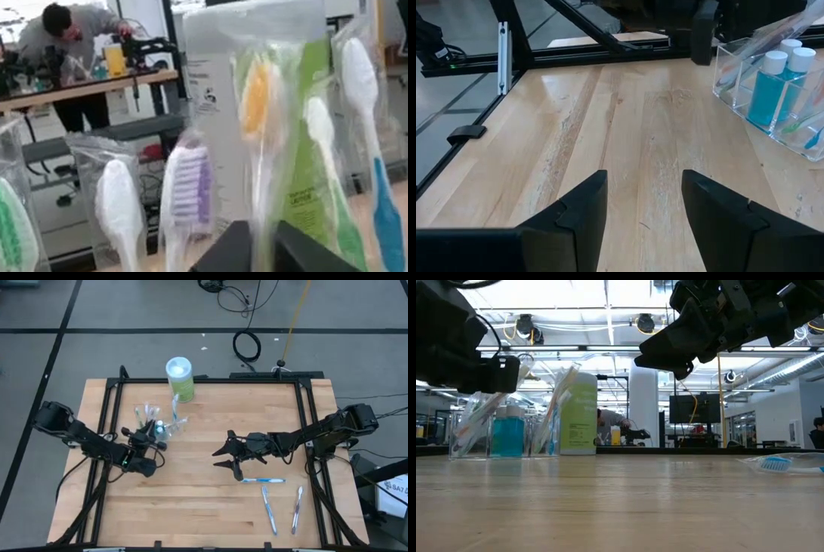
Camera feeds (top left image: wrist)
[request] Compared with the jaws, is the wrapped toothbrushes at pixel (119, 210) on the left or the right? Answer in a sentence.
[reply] Relative to my fingers, the wrapped toothbrushes at pixel (119, 210) is on my left.
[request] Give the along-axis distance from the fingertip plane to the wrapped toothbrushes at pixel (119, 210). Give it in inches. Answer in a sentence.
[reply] Counting only the direction the gripper points, the wrapped toothbrushes at pixel (119, 210) is ahead of the jaw tips by 1.2 in.
